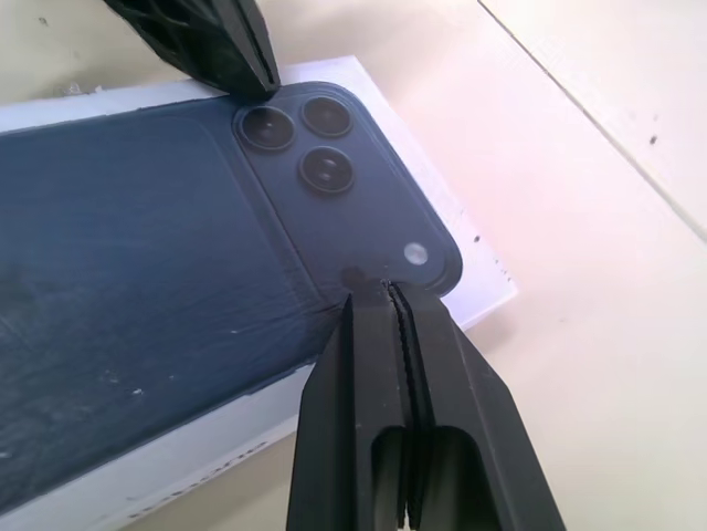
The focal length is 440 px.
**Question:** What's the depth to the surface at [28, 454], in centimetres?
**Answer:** ~7.5 cm.

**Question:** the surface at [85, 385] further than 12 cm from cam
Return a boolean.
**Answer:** False

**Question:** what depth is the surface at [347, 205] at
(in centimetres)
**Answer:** ~11.9 cm.

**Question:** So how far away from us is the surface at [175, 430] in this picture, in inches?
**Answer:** ~3.2 in.

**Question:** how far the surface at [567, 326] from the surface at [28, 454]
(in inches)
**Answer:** ~6.3 in.

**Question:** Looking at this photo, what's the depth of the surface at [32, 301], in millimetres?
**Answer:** ~85 mm.

